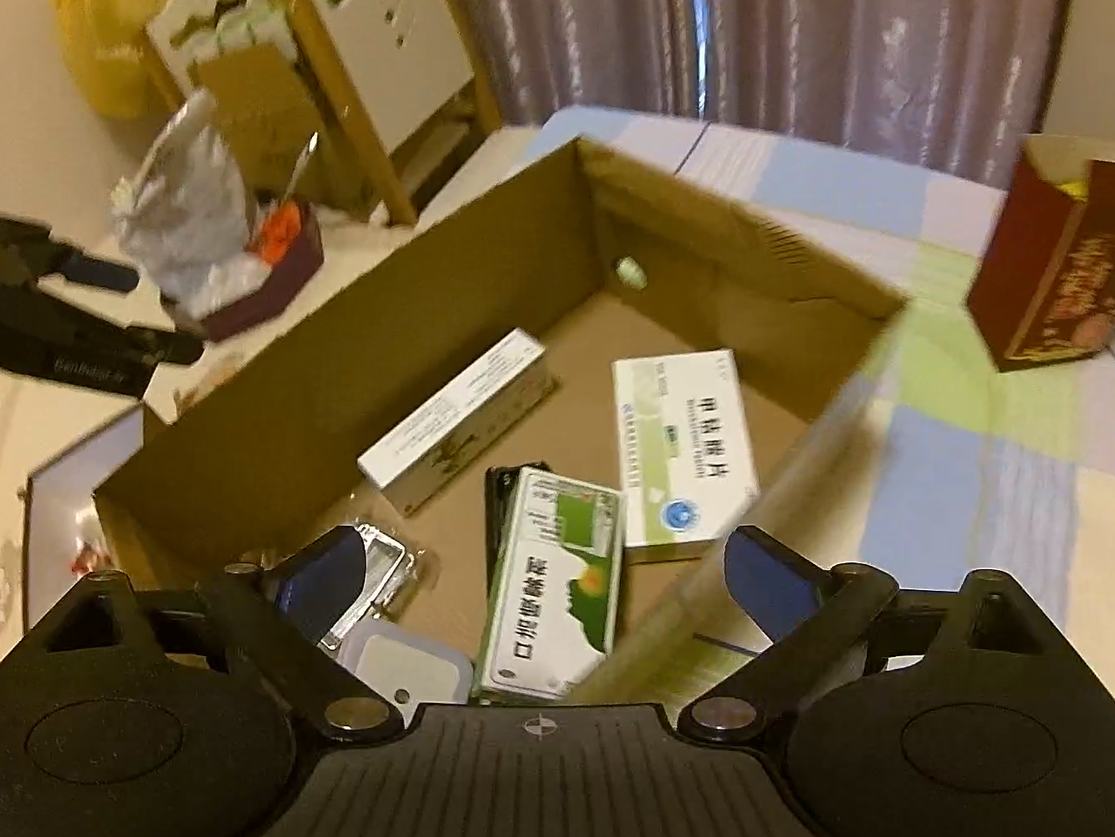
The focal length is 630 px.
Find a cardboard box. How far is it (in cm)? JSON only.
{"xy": [255, 467], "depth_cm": 30.9}
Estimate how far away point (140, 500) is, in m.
0.261
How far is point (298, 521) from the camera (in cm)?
35.3
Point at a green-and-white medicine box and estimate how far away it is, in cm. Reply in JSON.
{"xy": [687, 463], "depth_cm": 32.3}
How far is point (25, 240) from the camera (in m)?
0.237
